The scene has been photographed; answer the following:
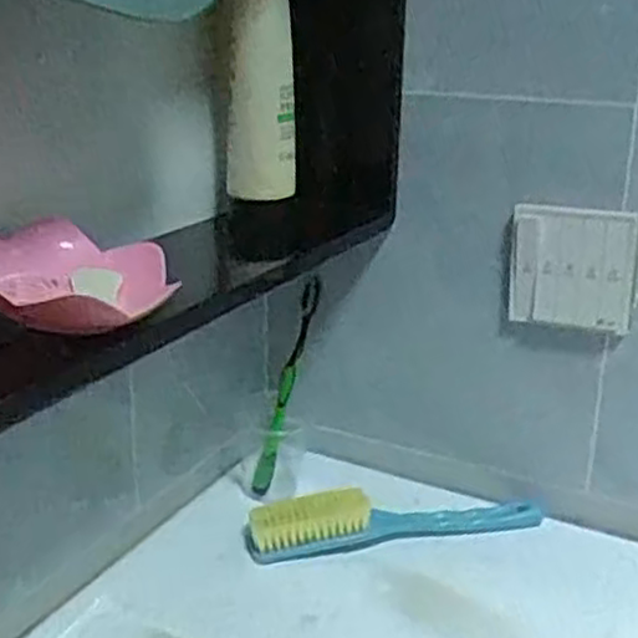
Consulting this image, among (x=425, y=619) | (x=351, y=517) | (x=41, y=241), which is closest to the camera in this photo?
(x=41, y=241)

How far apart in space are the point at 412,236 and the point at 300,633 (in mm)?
312

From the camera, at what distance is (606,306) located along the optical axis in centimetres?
64.0

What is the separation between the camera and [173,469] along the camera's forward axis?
0.740 m

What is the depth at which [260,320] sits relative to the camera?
721 millimetres

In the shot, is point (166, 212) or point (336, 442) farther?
point (336, 442)

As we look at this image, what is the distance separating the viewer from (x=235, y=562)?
2.183 ft

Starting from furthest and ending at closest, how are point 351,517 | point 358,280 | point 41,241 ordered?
point 358,280 > point 351,517 > point 41,241

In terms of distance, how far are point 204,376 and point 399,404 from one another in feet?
0.596

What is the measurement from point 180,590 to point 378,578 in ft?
0.463

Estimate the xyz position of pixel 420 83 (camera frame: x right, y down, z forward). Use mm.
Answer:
(74, -170, 640)

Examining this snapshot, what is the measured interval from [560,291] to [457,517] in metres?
0.197

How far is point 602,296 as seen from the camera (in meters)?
0.638

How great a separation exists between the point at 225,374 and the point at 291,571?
0.550 ft

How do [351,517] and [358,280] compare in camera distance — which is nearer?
[351,517]

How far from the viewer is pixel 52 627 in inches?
22.80

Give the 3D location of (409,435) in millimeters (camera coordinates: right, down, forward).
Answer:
(80, 103, 789)

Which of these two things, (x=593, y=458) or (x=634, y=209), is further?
(x=593, y=458)

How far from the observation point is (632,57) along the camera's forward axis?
0.609 m

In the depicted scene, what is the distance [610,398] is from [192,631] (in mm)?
343

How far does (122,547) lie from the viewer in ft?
2.133

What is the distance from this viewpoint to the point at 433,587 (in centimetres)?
64.0

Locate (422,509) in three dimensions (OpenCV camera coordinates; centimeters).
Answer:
(8.3, 15.3, 71.6)
